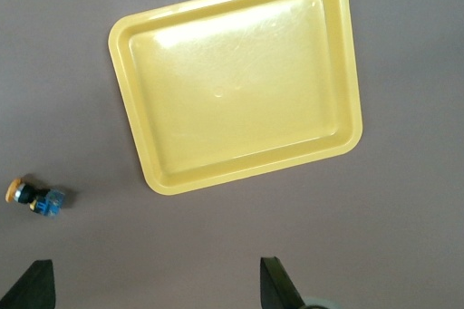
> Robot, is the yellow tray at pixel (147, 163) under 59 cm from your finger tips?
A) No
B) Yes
B
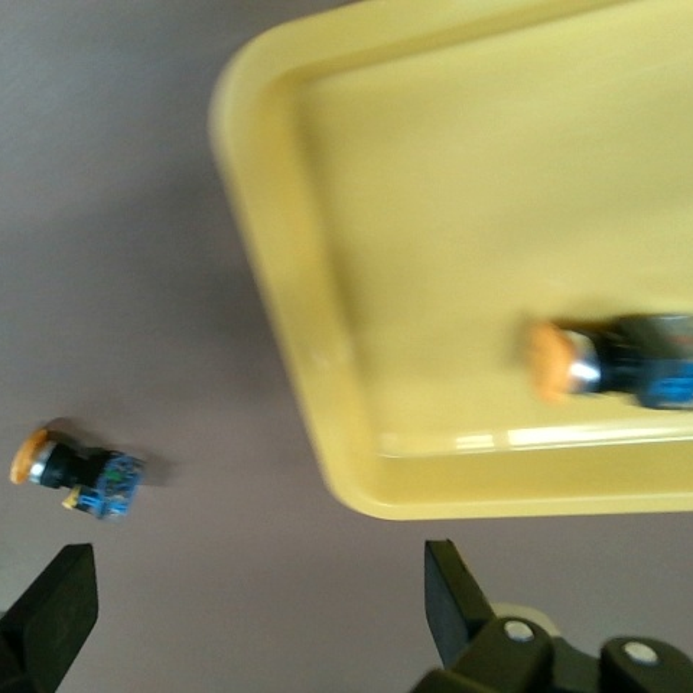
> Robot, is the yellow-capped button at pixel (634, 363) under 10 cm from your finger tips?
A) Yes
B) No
B
